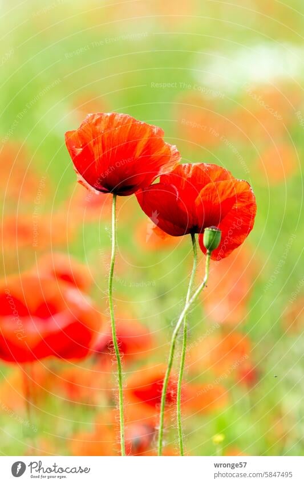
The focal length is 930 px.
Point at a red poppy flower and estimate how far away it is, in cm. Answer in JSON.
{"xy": [201, 204], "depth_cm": 57.9}
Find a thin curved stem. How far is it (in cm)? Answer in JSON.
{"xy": [113, 326], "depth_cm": 53.6}
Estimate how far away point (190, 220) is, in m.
0.59
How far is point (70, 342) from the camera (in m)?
0.74
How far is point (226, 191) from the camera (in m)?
0.58
